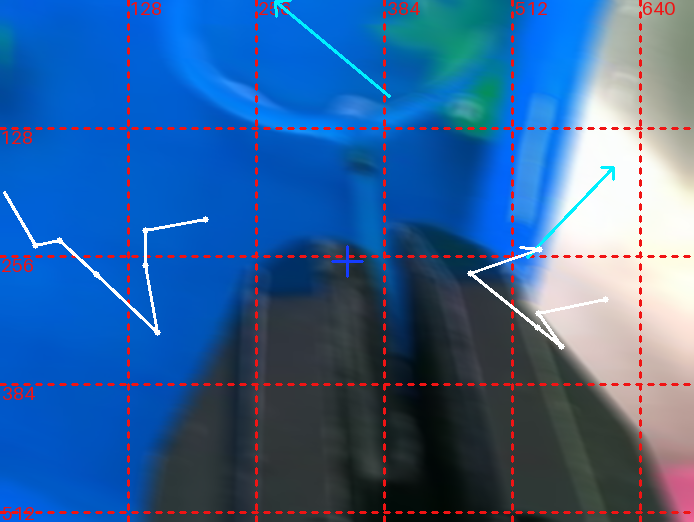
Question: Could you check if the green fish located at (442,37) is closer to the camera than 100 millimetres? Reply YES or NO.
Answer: NO

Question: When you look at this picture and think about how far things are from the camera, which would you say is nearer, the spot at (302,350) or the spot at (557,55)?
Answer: The spot at (302,350)

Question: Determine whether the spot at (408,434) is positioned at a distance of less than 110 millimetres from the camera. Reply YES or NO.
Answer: YES

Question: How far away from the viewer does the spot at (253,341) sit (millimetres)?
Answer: ~69 millimetres

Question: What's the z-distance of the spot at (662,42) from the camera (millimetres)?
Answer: ~183 millimetres

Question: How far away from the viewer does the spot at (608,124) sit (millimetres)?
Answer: ~183 millimetres

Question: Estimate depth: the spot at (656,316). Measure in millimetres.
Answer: ~180 millimetres

